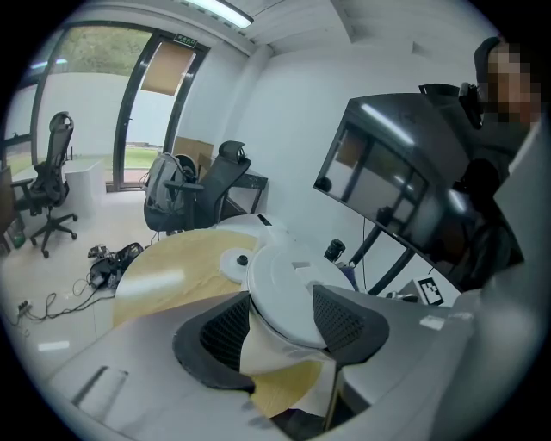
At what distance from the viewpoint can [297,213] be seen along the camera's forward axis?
4.054ft

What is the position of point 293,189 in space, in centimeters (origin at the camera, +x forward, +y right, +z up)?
(123.9, 14.4, 31.4)

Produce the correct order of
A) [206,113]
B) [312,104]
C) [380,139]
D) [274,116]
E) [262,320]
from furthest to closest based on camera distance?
[206,113]
[274,116]
[312,104]
[380,139]
[262,320]

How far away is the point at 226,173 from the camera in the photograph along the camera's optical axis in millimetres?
975

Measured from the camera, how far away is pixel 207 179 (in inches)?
41.88

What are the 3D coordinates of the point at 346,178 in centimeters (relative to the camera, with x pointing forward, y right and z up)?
(66.9, 38.6, 24.2)

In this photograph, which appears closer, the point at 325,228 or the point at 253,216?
the point at 325,228

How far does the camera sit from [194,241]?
409 millimetres

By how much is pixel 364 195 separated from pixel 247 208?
132.7 centimetres

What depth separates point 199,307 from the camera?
6.2 cm

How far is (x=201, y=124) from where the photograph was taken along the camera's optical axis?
156.6 cm

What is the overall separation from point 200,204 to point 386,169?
1.33 m

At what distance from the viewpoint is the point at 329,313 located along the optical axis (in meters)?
0.07

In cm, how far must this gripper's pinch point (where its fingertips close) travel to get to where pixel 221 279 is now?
30.2

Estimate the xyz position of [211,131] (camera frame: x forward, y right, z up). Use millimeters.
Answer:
(1687, -1065, 1432)

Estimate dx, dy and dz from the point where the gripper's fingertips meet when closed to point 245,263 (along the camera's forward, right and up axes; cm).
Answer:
(28.6, -11.2, -8.0)

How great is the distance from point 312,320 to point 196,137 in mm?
2458

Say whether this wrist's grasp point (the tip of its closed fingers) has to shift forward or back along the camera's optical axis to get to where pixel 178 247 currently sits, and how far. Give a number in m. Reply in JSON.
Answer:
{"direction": "forward", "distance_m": 0.247}

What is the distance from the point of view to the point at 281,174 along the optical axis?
1.31 m

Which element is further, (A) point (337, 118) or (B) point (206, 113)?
(B) point (206, 113)

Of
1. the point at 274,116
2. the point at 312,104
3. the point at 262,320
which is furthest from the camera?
the point at 274,116

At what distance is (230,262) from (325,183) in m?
0.73

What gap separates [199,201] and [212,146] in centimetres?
129.5

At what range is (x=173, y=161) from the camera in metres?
0.64

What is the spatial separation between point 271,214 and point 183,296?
4.061ft

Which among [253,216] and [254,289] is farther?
[253,216]

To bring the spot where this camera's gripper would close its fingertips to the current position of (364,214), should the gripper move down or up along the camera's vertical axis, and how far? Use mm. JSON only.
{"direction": "up", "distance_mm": 89}
